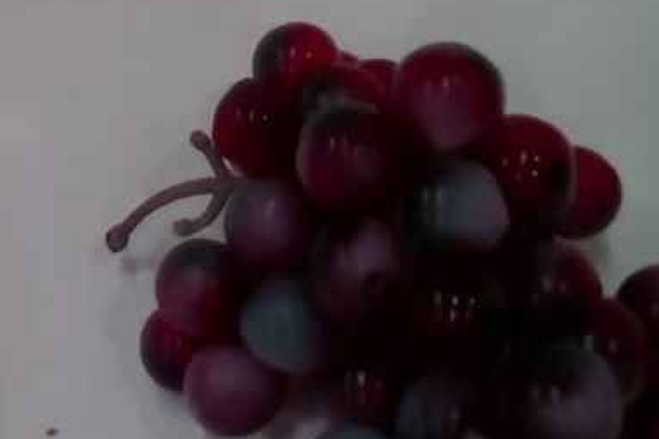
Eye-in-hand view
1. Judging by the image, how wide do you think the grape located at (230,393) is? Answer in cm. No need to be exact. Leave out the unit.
2
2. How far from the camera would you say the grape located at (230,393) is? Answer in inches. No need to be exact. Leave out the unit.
8
